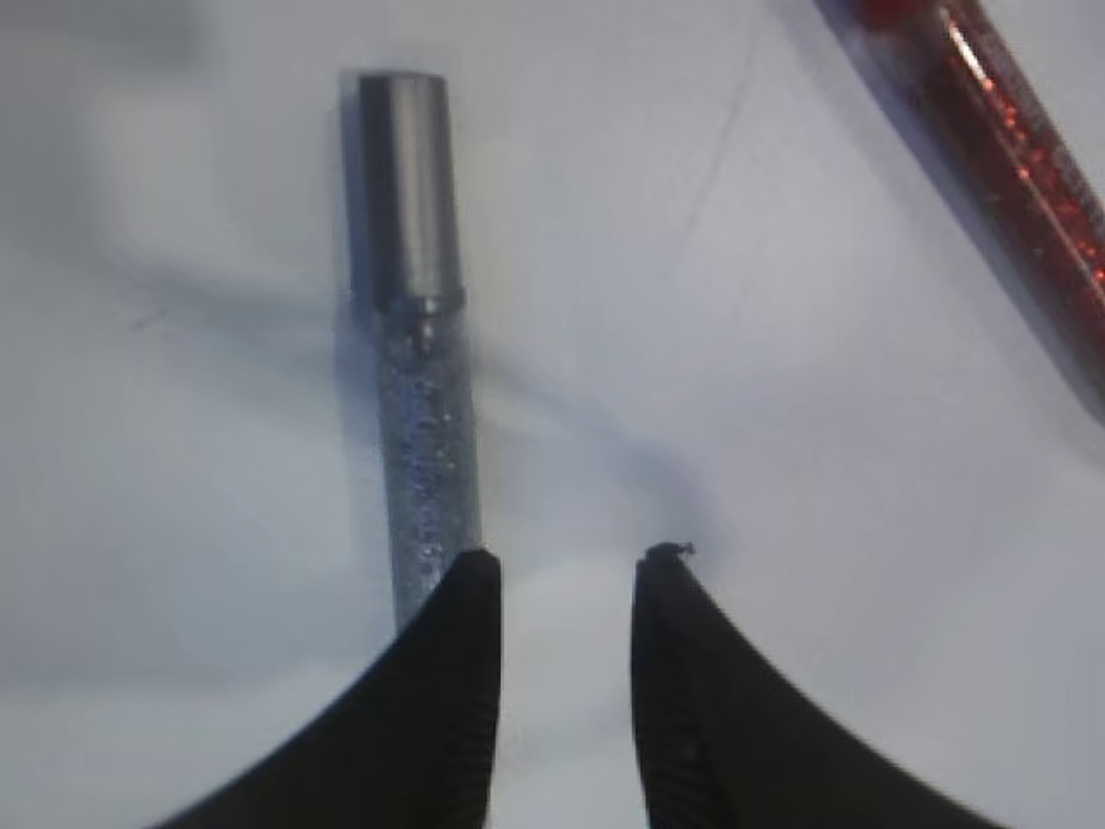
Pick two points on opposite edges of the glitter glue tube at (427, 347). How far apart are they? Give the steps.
True size ≈ 1.3 cm
Endpoints: (377, 351), (466, 345)
Size in the image = √((466 - 377)² + (351 - 345)²) = 89 px
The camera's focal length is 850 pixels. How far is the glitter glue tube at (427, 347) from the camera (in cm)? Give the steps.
Distance from the camera = focal length · true size / size in the image = 850 · 1.3 / 89 = 12.4 cm
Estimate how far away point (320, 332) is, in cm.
13.0
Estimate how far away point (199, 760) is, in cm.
15.0
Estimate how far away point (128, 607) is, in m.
0.140
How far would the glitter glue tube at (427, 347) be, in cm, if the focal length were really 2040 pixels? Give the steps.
Distance from the camera = focal length · true size / size in the image = 2040 · 1.3 / 89 = 29.8 cm
